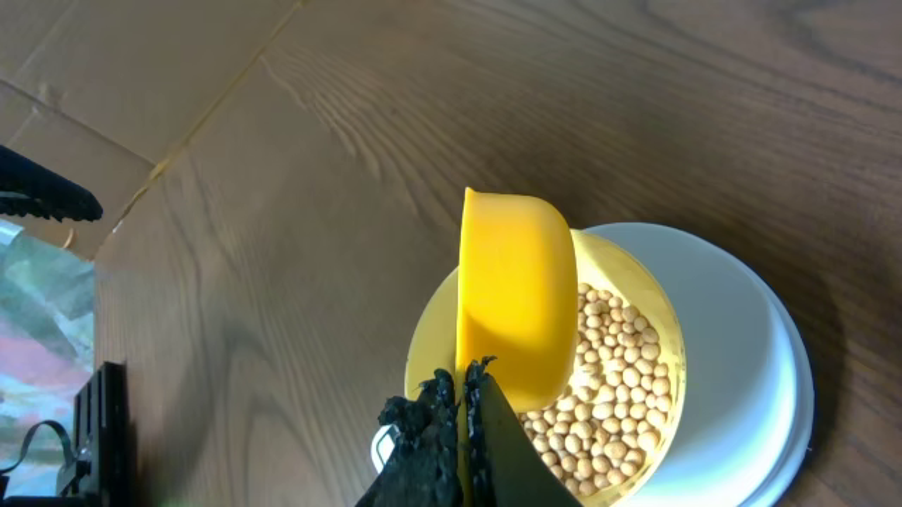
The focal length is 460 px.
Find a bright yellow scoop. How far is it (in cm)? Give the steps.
Location: (517, 258)
Endpoints: (458, 299), (576, 304)
Apparent size = √((576 − 458)² + (304 − 299)²) = 118 px
Actual size ≈ 3.0 cm
Depth = focal length × actual size / apparent size = 460 × 3.0 / 118 = 11.7 cm
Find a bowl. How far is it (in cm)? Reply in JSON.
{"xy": [609, 269], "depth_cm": 19.8}
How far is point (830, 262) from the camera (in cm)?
21.1
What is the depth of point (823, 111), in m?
0.242
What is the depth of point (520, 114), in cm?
36.7
